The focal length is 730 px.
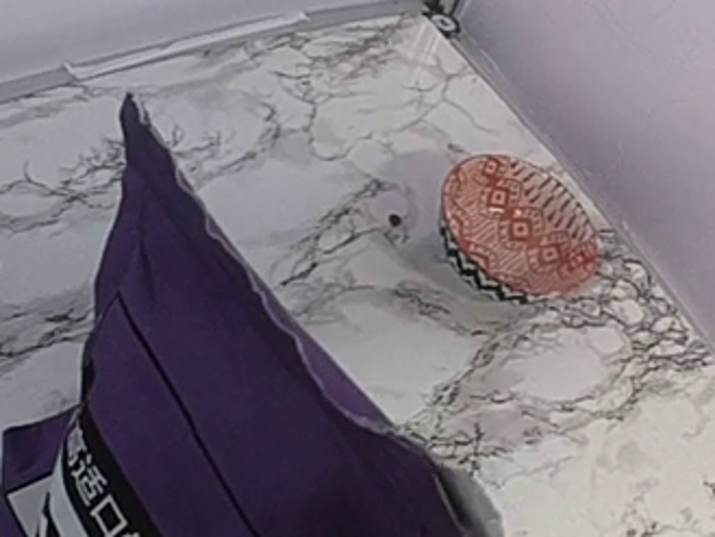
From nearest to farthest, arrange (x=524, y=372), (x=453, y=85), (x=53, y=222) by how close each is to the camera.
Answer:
(x=53, y=222), (x=524, y=372), (x=453, y=85)

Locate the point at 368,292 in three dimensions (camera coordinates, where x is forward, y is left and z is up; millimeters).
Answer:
(487, -7, -16)

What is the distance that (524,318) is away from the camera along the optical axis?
0.513 metres

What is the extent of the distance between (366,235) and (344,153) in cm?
7.8

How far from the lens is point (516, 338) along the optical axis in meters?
0.501

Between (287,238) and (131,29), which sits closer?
(287,238)

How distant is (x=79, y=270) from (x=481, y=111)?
0.373 metres

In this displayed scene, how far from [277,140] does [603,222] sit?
0.279 metres

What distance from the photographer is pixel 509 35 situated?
0.709 m

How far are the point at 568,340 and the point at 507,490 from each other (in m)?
0.132

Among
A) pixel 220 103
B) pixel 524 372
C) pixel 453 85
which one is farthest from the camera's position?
pixel 453 85

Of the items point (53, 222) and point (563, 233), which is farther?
point (563, 233)

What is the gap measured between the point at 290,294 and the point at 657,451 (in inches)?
11.04

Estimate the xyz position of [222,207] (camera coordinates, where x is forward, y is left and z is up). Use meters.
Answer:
(0.492, 0.091, 0.042)

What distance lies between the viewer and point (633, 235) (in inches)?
25.72

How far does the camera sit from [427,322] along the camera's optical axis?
487mm

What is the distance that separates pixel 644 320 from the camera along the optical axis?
1.801 feet

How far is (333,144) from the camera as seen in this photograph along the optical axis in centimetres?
55.7

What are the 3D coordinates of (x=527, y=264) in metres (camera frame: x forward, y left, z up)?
(0.525, -0.123, 0.004)

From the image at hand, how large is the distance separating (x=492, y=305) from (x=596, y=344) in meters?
0.088

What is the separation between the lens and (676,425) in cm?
50.1

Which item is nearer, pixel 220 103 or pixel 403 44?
pixel 220 103

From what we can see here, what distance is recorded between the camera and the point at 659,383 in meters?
0.518
